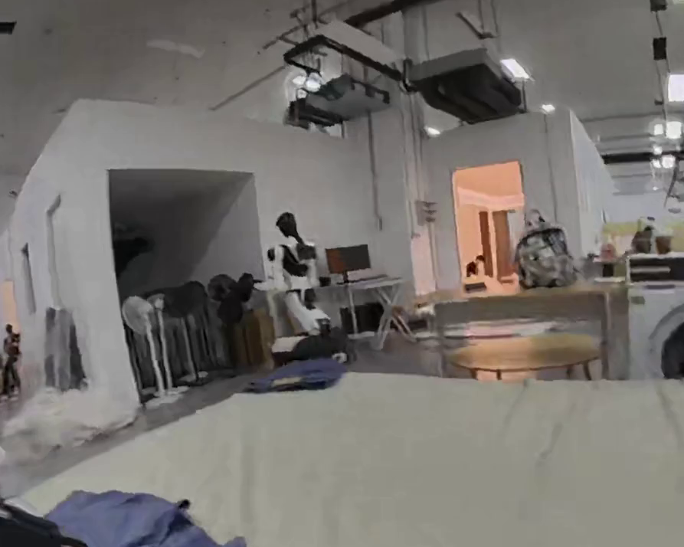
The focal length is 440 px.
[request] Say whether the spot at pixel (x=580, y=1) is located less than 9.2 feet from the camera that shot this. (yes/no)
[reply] No
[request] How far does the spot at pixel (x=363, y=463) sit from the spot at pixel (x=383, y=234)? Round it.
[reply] 21 feet
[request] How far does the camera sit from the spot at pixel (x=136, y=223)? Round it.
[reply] 21 feet
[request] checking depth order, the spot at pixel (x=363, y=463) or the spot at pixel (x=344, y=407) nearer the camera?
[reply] The spot at pixel (x=363, y=463)
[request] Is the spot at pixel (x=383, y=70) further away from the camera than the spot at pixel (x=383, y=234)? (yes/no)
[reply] No
